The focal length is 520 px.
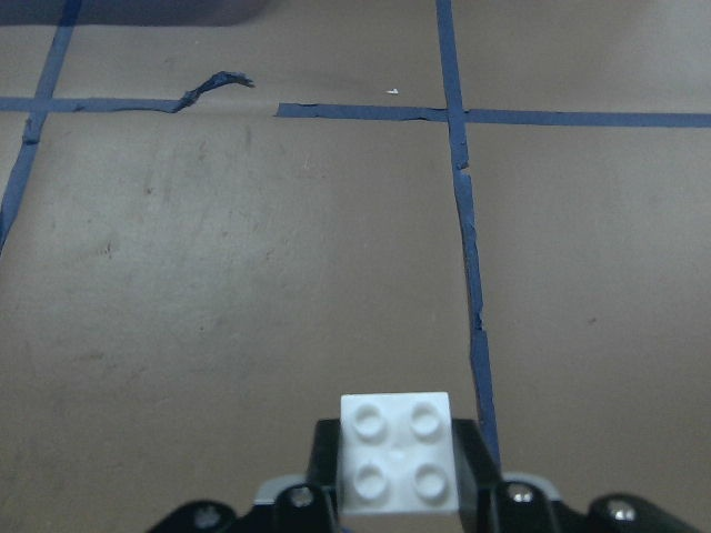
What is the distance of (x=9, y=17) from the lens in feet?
1.05

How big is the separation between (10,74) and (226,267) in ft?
0.60

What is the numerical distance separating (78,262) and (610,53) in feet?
1.11

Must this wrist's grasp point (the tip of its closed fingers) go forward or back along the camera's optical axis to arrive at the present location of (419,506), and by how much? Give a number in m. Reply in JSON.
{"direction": "back", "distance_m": 0.028}

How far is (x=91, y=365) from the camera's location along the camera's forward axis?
236mm

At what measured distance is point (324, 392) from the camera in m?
0.23

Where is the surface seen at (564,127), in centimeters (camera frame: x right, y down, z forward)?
(12.2, -8.2, 30.4)

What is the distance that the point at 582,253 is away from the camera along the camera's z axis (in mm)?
270

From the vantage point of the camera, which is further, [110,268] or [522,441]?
[110,268]

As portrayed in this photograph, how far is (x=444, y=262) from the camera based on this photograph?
0.27 metres

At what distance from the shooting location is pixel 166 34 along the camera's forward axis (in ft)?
1.05

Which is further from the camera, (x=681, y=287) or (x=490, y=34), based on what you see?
(x=490, y=34)

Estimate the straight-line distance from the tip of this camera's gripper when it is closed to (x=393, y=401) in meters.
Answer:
0.02

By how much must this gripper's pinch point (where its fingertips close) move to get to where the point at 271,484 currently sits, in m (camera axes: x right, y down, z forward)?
(-0.045, 0.028, 0.042)

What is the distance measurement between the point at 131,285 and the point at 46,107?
0.420 ft

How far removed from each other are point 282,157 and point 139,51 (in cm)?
11.8

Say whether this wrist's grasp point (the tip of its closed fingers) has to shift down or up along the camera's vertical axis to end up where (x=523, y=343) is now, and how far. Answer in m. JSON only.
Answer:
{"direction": "up", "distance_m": 0.021}

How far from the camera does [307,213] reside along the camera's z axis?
0.895 ft

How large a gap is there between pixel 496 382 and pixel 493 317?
0.03 m

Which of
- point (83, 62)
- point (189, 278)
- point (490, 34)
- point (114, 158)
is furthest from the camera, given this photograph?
point (490, 34)

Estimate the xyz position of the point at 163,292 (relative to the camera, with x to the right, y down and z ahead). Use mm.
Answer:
(-94, 13, 251)

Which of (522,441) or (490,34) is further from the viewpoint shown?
(490,34)

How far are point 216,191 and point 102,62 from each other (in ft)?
0.39

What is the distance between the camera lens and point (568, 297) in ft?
0.85

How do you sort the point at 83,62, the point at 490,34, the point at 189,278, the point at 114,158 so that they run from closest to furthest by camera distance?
the point at 189,278, the point at 114,158, the point at 83,62, the point at 490,34

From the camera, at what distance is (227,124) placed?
294mm

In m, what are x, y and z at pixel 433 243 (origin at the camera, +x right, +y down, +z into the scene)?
(0.039, -0.012, 0.269)
